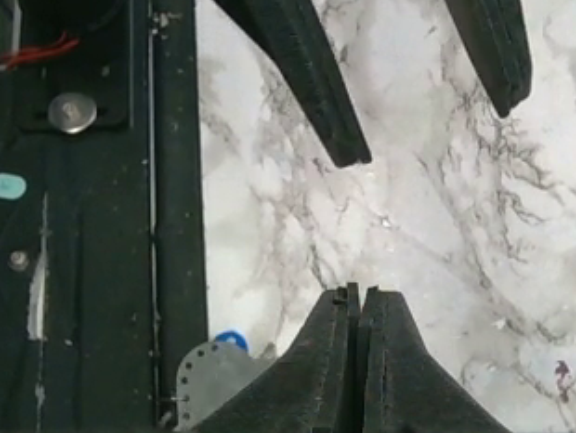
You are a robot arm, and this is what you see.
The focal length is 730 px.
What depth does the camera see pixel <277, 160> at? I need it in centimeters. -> approx. 48.4cm
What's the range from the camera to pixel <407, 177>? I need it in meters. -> approx. 0.476m
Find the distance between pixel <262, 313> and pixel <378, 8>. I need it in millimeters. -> approx. 240mm
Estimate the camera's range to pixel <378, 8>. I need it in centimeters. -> approx. 52.9cm
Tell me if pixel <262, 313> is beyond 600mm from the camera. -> no
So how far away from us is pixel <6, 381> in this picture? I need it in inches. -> approx. 17.1in
